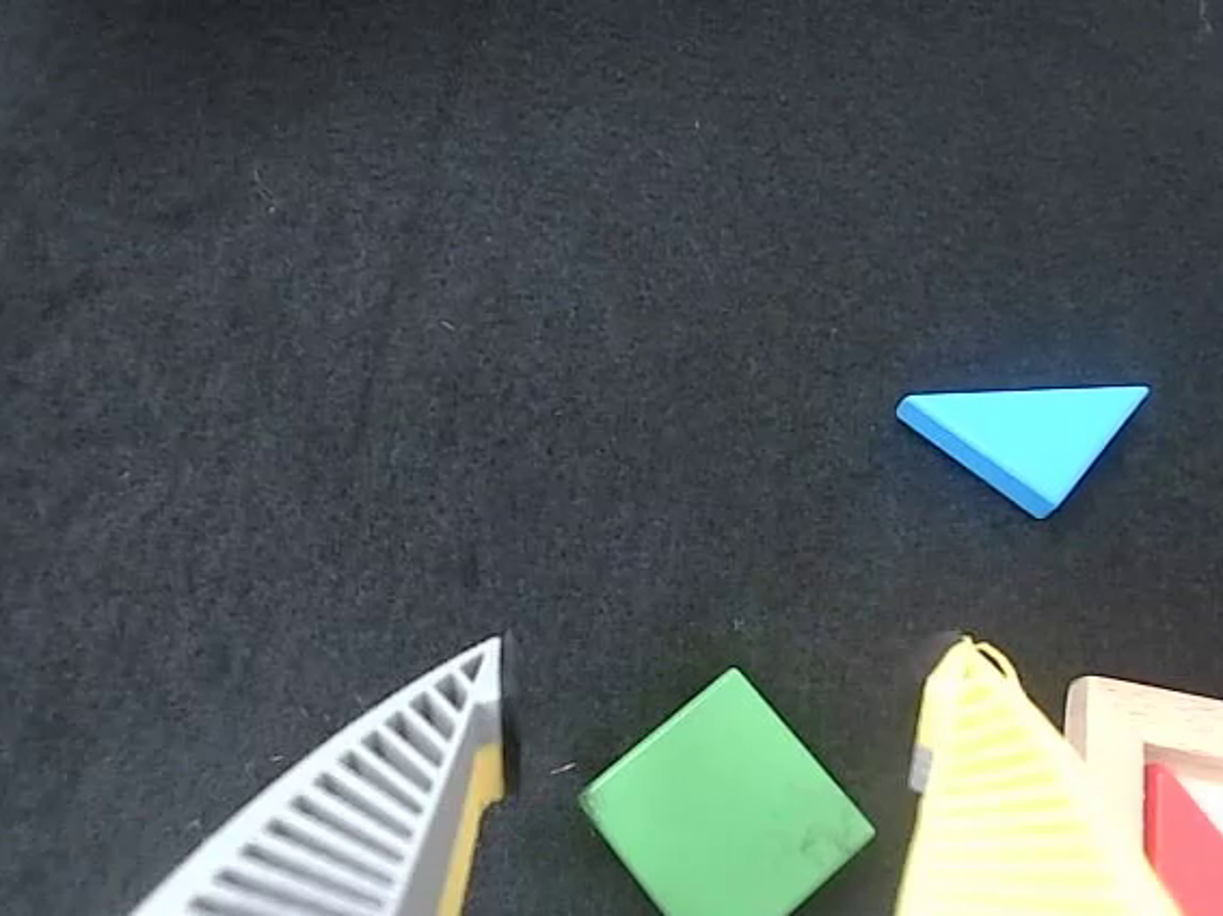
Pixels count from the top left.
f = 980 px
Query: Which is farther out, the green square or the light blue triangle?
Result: The light blue triangle.
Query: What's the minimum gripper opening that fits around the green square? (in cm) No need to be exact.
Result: Approx. 4 cm.
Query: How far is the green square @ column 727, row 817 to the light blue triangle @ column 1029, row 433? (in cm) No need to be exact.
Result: Approx. 9 cm.
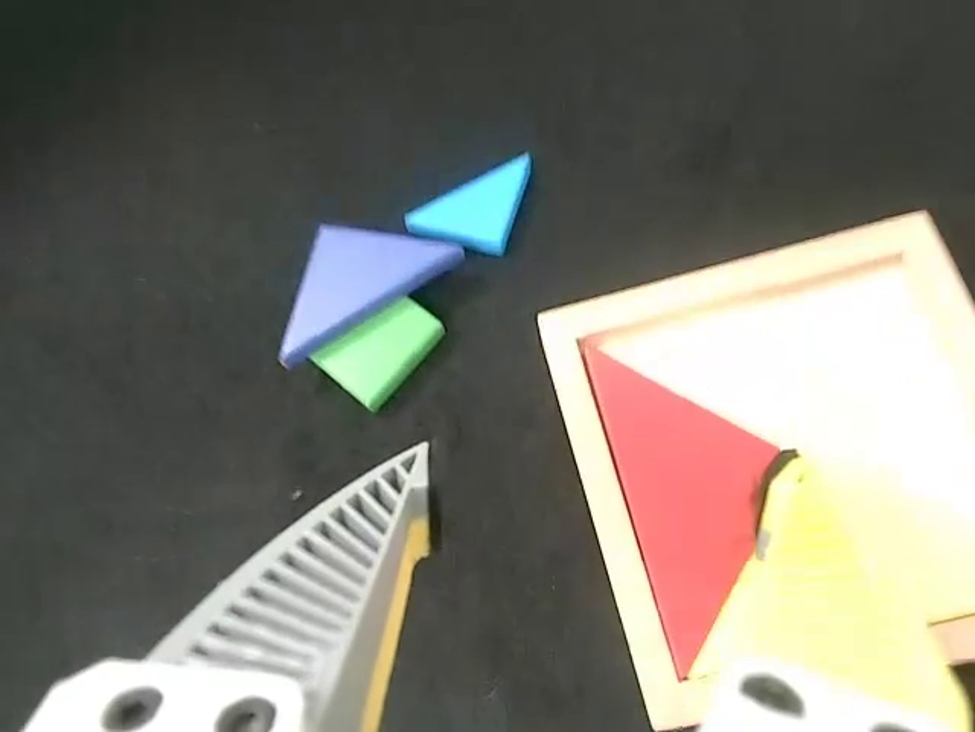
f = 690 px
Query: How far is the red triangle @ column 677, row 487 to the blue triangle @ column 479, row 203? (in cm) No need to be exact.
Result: Approx. 11 cm.
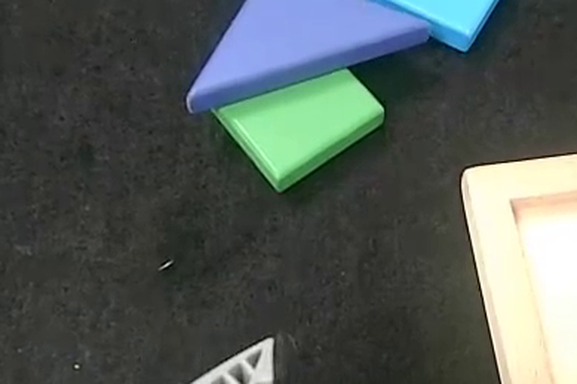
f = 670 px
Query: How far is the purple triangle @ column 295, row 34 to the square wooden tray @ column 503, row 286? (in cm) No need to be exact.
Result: Approx. 8 cm.
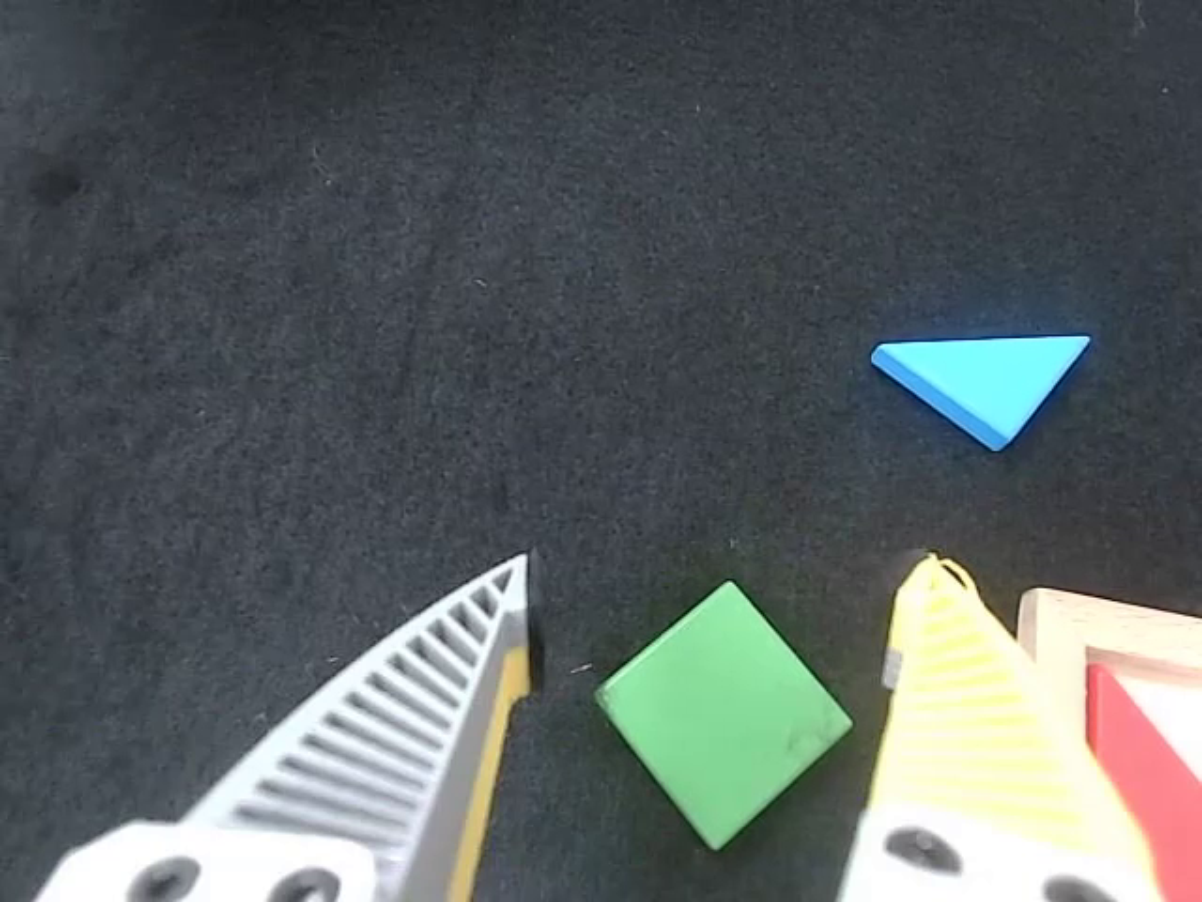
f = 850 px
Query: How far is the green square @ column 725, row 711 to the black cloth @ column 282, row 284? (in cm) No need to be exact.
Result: Approx. 14 cm.
